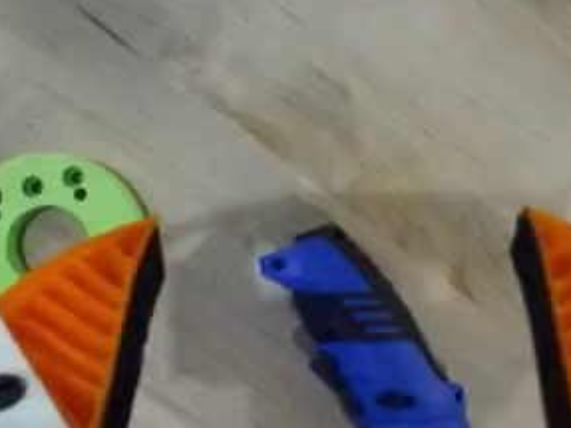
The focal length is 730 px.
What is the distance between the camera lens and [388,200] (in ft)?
1.25

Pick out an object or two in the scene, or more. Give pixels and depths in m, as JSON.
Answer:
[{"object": "blue screwdriver", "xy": [384, 375], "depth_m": 0.339}]

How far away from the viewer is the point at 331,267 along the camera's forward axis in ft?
1.13

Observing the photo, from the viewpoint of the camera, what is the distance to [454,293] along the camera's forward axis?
1.260ft

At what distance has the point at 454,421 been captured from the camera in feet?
1.11

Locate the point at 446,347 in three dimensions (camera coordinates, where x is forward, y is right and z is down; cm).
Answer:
(38.3, 8.6, 7.1)

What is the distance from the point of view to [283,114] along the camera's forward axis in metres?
0.38

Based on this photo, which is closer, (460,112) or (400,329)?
(400,329)

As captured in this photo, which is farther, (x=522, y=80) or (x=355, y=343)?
(x=522, y=80)

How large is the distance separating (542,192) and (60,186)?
24.8cm

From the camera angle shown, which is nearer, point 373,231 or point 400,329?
point 400,329

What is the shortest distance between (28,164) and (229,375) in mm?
143

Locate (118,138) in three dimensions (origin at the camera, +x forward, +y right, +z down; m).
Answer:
(0.372, -0.084, -0.038)

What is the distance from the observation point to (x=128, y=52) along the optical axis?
0.37 meters

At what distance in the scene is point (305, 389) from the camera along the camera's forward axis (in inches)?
14.85

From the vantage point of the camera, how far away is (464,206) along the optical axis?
1.264 ft

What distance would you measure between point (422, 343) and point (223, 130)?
0.481 feet

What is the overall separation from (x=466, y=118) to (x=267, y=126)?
0.351ft
